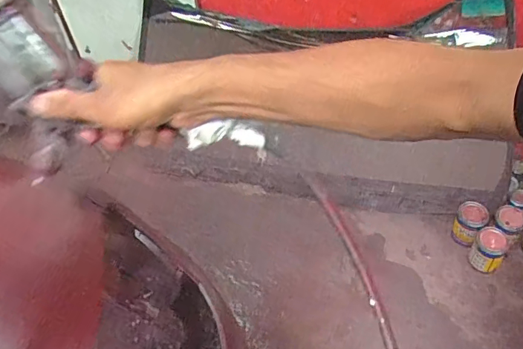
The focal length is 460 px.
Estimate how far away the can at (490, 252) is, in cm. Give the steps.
Edge pixels: (498, 228), (478, 271)
True size ~ 15.5 cm
Size in the image = sqrt((498 - 478)**2 + (271 - 228)**2) = 47 px
Depth = focal length * true size / size in the image = 460 * 15.5 / 47 = 151.7 cm
